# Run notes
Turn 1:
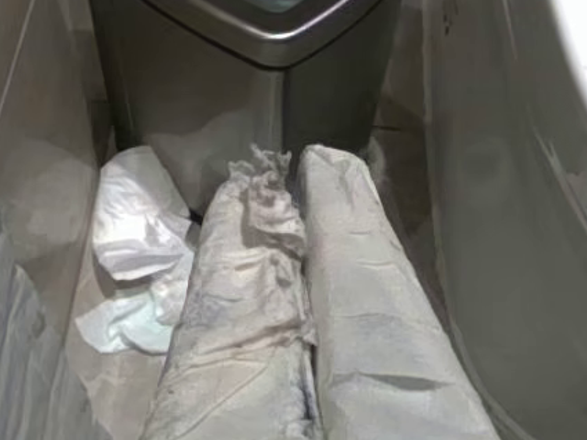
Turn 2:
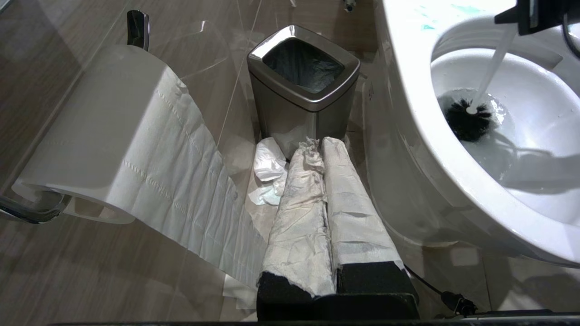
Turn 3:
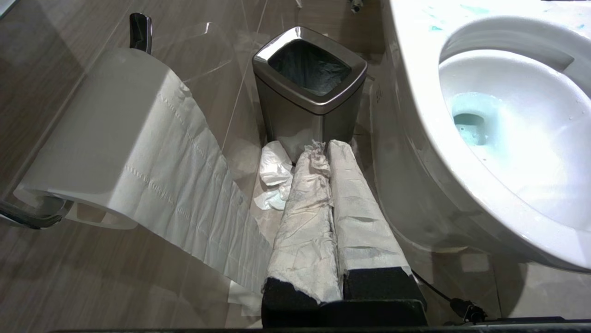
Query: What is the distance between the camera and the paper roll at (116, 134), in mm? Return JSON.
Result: {"answer_mm": 178}
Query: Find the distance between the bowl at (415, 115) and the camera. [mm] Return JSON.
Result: {"answer_mm": 433}
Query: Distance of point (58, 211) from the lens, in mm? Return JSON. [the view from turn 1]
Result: {"answer_mm": 755}
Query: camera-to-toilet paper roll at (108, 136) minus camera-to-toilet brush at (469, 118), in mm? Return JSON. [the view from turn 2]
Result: {"answer_mm": -436}
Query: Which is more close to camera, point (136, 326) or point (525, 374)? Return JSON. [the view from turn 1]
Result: {"answer": "point (525, 374)"}
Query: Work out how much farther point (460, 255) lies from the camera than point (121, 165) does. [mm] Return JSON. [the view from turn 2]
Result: {"answer_mm": 546}
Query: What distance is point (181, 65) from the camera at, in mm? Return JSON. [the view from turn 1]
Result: {"answer_mm": 697}
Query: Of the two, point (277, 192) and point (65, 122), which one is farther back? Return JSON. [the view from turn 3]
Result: {"answer": "point (277, 192)"}
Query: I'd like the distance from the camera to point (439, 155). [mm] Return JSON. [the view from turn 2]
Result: {"answer_mm": 384}
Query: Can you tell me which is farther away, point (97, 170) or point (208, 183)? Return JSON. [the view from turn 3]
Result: {"answer": "point (208, 183)"}
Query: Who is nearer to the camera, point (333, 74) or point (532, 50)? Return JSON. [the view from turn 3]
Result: {"answer": "point (532, 50)"}
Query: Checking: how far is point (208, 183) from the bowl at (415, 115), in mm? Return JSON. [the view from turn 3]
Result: {"answer_mm": 311}
